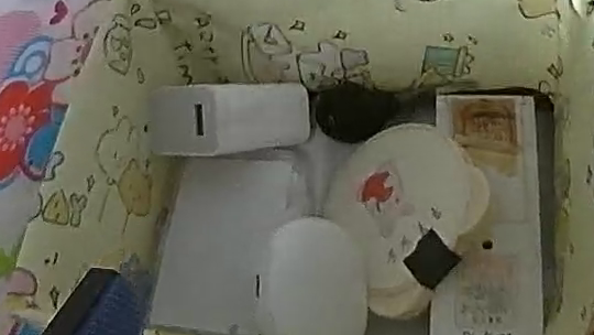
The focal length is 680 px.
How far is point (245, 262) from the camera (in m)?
0.255
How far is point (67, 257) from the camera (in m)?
0.221
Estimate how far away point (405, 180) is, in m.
0.273
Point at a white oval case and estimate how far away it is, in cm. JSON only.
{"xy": [316, 281], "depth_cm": 23.8}
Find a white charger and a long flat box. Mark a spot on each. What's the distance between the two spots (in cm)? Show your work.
White charger: at (229, 120), depth ≈ 26.2 cm
Long flat box: at (495, 227), depth ≈ 26.5 cm
Offset in the image plane ≈ 11.4 cm
Depth offset = 26.5 - 26.2 = 0.3 cm
Straight-line distance = √(offset in the image plane² + depth offset²) = √(11.4² + 0.3²) = 11.4 cm
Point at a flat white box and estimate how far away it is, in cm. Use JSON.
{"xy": [229, 242], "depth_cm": 26.2}
